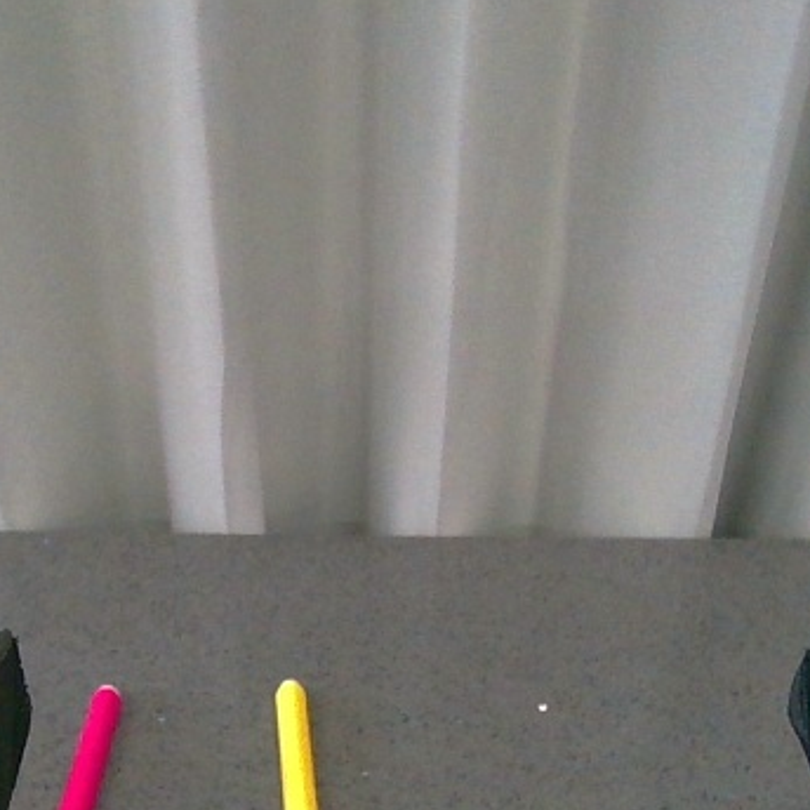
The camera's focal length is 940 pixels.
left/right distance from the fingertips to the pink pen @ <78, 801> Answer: 120 millimetres left.
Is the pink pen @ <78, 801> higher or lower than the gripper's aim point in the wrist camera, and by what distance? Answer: 288 millimetres down.
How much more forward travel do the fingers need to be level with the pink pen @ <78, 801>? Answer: 219 millimetres.
